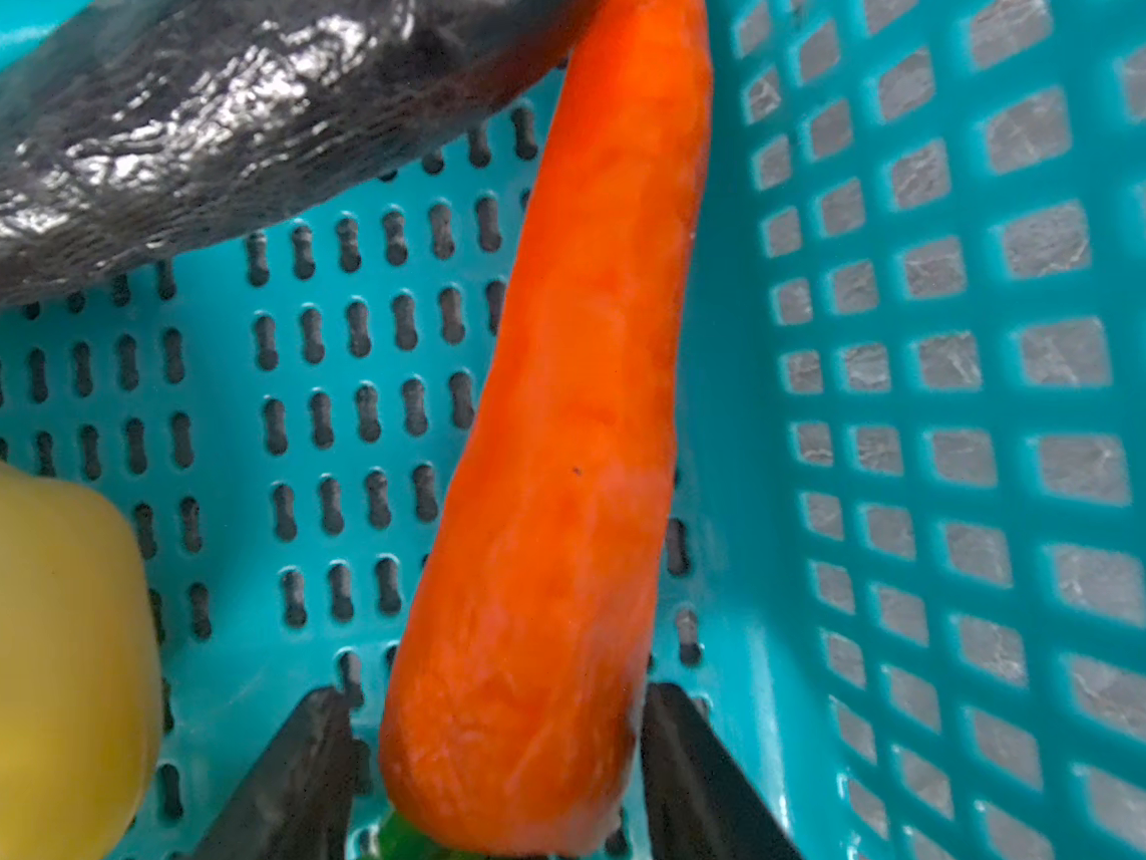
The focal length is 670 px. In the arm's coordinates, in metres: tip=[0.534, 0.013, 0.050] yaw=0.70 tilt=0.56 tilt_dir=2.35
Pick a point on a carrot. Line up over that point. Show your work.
Carrot: pixel (580, 358)
Going straight down, the gripper lands at: (487, 735)
Offset right in the picture ≈ 0.012 m
Offset up in the picture ≈ 0.049 m
Picture right, in the arm's axes = (cos(yaw), sin(yaw)) = (cos(0.70), sin(0.70)) = (0.765, 0.644)
Picture up, in the arm's axes = (-sin(yaw), cos(yaw)) = (-0.644, 0.765)
Move = offset right × picture right + offset up × picture up = 0.012 × (0.765, 0.644) + 0.049 × (-0.644, 0.765) = (-0.022, 0.045) m
Target = tip + move = (0.534, 0.013) + (-0.022, 0.045) = (0.512, 0.058) m
Length of the move = √((-0.022)² + 0.045²) = 0.050 m
Lined up before moving (within 0.02 m)? 0.050 ≥ 0.02, so no
